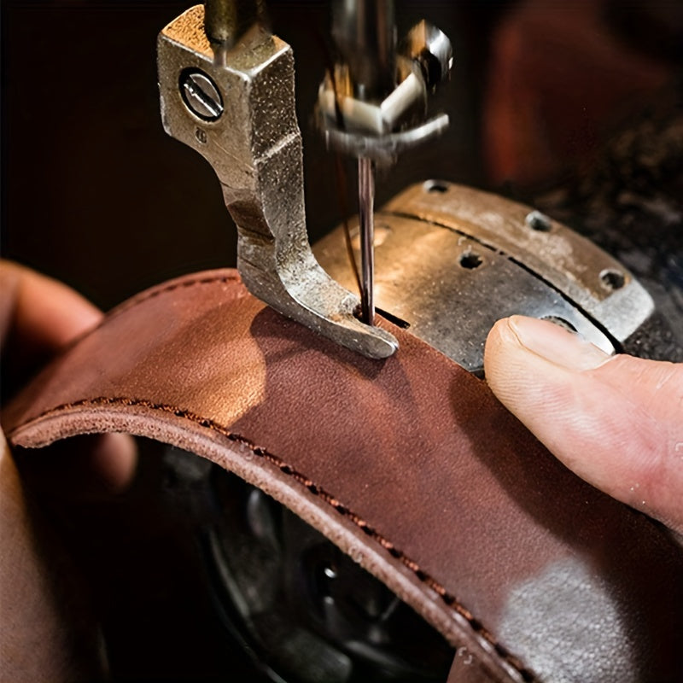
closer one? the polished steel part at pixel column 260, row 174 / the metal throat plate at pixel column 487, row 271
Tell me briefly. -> The polished steel part, I think.
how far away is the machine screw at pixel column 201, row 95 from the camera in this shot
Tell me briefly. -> The camera is 17.2 centimetres from the machine screw at pixel column 201, row 95.
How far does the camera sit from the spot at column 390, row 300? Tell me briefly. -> Looks like 19.9 centimetres.
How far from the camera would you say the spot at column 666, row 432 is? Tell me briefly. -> About 18.2 centimetres from the camera.
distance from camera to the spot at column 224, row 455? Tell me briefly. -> Looks like 18.0 centimetres.
